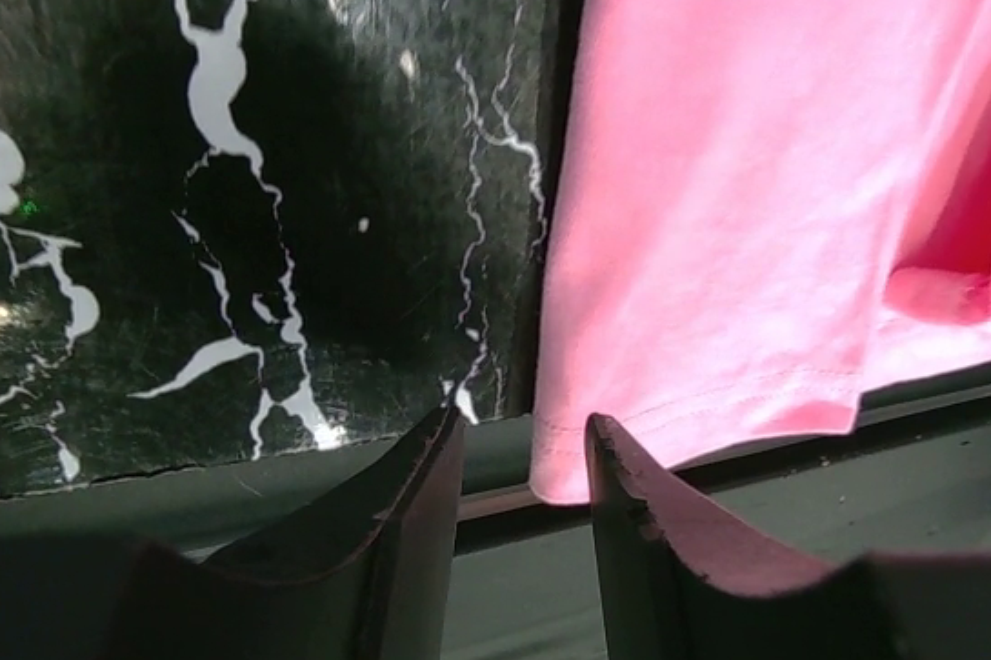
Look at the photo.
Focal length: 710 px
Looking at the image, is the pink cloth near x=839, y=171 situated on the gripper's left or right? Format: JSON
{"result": "right"}
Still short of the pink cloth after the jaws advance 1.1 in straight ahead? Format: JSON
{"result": true}
